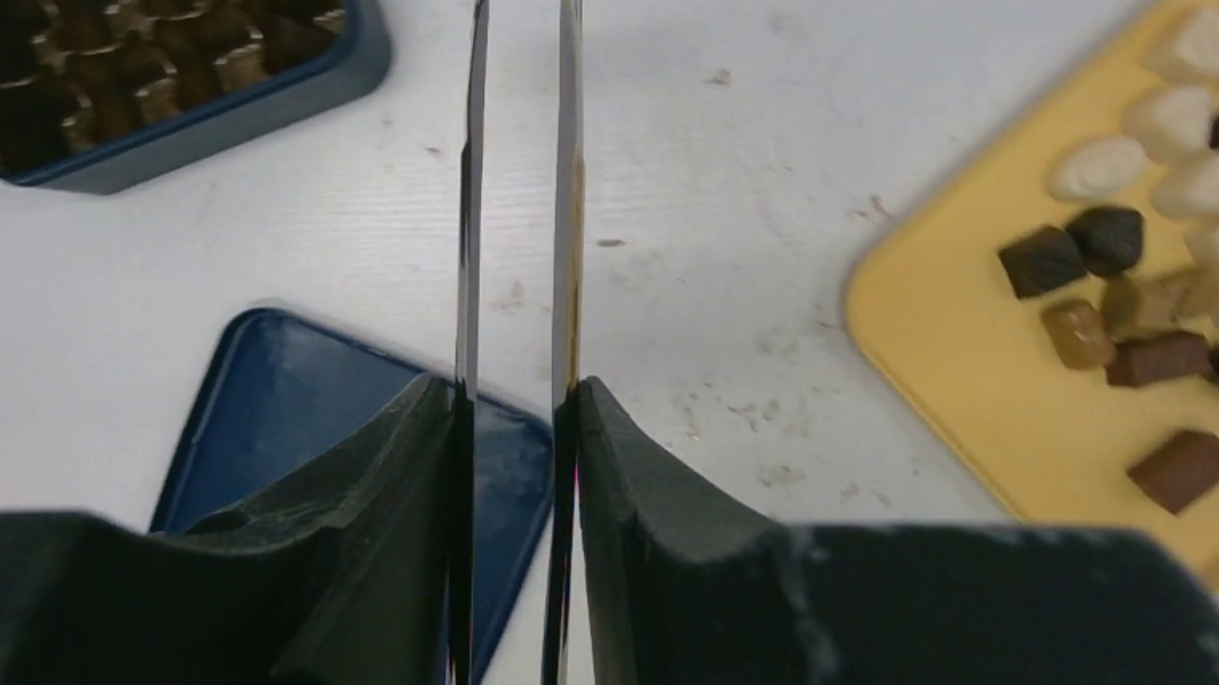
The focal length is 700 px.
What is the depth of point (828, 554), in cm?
3.2
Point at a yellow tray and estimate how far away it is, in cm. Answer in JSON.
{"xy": [1046, 432], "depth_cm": 32.3}
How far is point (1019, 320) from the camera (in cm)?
32.0
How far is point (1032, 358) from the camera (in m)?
0.321
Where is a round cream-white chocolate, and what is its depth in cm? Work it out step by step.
Position in the image: (1102, 167)
Opposite edges: (1083, 145), (1108, 195)
Size in the image = √((1108 - 1083)² + (195 - 145)²) = 56 px
Actual size ≈ 2.5 cm
Distance = focal length · actual size / size in the image = 700 · 2.5 / 56 = 31.2 cm
